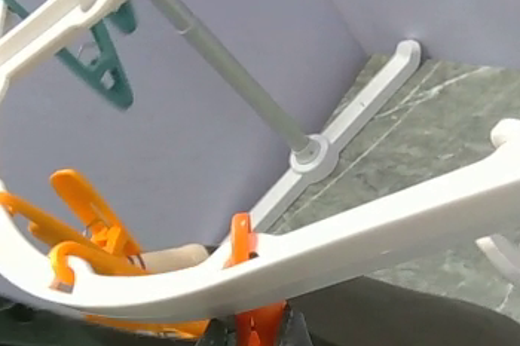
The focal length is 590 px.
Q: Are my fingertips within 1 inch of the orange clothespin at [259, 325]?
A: yes
